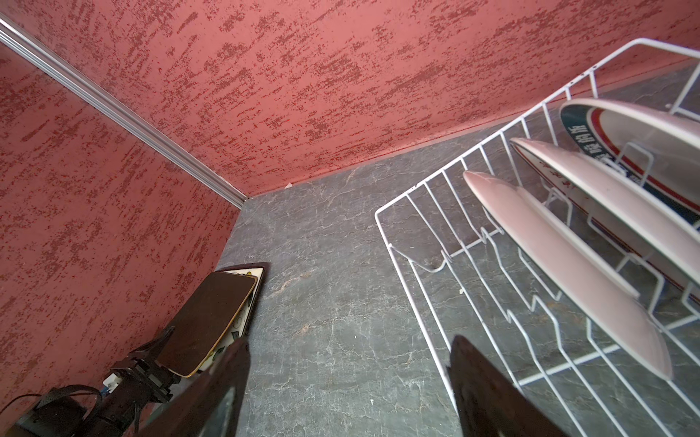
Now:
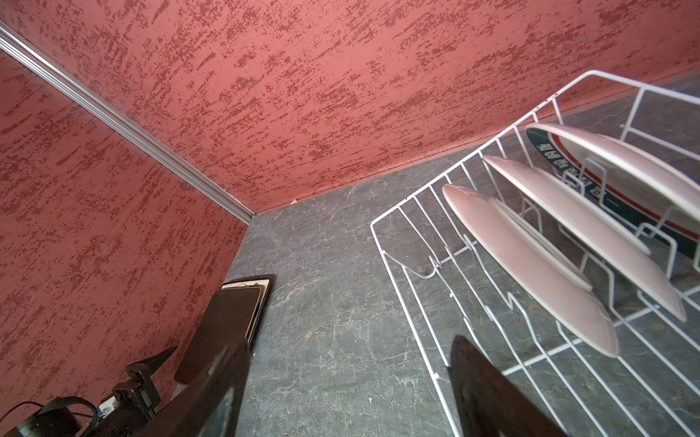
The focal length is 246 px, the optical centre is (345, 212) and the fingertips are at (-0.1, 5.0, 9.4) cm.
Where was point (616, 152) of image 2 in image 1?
[690, 129]
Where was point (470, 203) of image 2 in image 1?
[494, 189]
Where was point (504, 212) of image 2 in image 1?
[533, 200]
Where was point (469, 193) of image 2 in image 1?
[490, 179]
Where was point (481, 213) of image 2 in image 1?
[508, 200]
